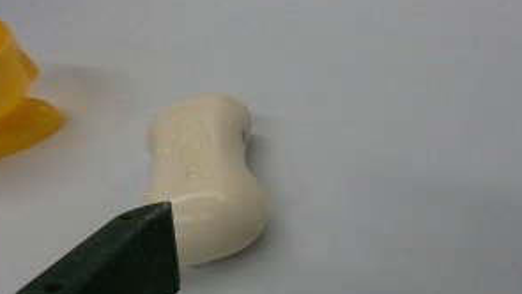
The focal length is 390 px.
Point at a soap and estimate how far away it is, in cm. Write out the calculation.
Pixel: (204, 179)
Edges: (147, 189), (247, 170)
Size in the image = √((247 - 147)² + (189 - 170)²) = 102 px
Actual size ≈ 3.8 cm
Distance from the camera = focal length · actual size / size in the image = 390 · 3.8 / 102 = 14.5 cm
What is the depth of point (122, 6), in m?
0.386
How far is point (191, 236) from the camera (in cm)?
13.2
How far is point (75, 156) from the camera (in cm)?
21.6
